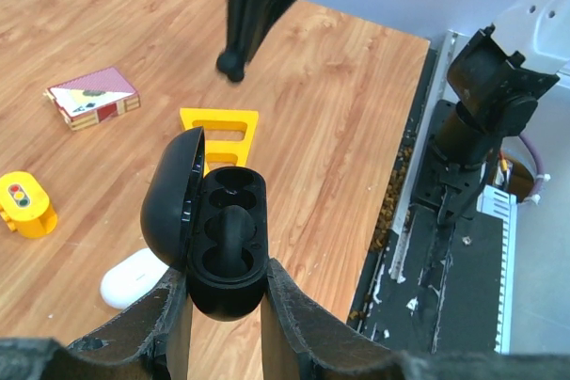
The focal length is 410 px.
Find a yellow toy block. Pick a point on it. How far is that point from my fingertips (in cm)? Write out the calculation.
Where the fingertips would meet: pixel (228, 264), depth ≈ 14.9 cm
Yellow toy block: pixel (23, 207), depth ≈ 37.2 cm
Ahead = object depth − fingertip depth = 37.2 − 14.9 = 22.3 cm
Right of the fingertips ≈ -19.0 cm
Down from the fingertips ≈ -2.6 cm
Straight-line distance = √(ahead² + right² + down²) = √(22.3² + (-19.0)² + (-2.6)²) = 29.4 cm
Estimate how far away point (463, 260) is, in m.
0.42
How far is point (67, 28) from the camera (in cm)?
58.8
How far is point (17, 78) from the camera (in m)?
0.52
